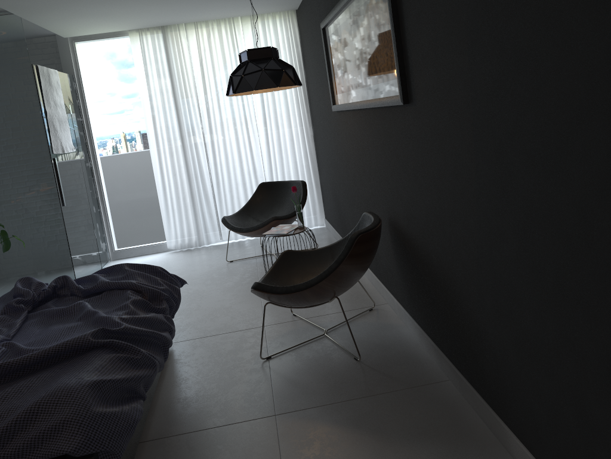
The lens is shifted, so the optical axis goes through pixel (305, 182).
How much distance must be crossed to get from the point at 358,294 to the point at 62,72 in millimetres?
3775

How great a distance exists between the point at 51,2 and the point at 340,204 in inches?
116

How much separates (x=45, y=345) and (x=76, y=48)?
425cm

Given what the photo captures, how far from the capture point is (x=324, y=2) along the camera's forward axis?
4.21 metres

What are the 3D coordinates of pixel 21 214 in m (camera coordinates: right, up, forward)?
(-2.54, -0.29, 4.70)

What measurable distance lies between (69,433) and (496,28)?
6.25ft

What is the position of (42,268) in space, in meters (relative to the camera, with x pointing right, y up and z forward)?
(-2.38, -0.78, 4.78)

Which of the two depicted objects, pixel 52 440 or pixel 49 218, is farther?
pixel 49 218

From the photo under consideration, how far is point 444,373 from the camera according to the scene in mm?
2603

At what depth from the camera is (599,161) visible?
1.24 meters

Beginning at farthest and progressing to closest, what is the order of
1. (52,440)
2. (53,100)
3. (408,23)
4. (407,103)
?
1. (53,100)
2. (407,103)
3. (408,23)
4. (52,440)

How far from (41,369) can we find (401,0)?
2.20m

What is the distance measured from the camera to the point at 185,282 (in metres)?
3.32

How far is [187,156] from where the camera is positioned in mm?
5933

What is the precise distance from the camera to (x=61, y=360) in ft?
7.01

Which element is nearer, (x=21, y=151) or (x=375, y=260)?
(x=375, y=260)

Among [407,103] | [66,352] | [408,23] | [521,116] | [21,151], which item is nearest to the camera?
[521,116]

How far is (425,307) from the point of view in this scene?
279 centimetres

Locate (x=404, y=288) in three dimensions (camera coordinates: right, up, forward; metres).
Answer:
(0.59, -0.64, 3.16)

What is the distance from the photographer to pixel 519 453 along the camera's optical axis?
1.90 m

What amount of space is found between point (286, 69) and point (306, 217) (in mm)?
2582

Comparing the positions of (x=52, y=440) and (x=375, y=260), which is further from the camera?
(x=375, y=260)

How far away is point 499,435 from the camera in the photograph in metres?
2.05
